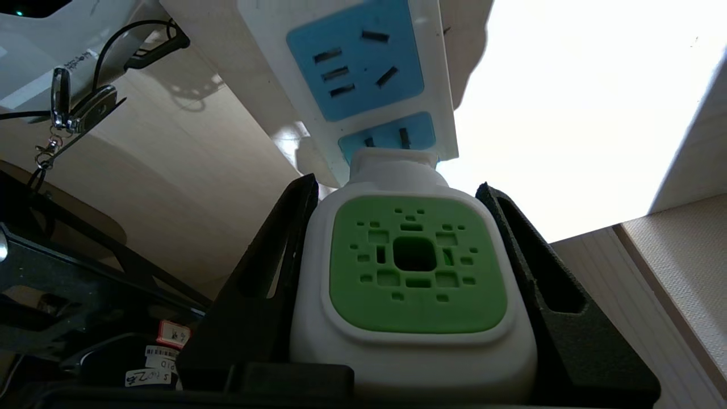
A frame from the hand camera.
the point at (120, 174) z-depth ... 1147 millimeters
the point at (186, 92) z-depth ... 956 millimeters
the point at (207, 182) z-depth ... 1216 millimeters
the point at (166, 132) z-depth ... 1048 millimeters
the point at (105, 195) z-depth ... 1219 millimeters
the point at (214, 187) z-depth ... 1238 millimeters
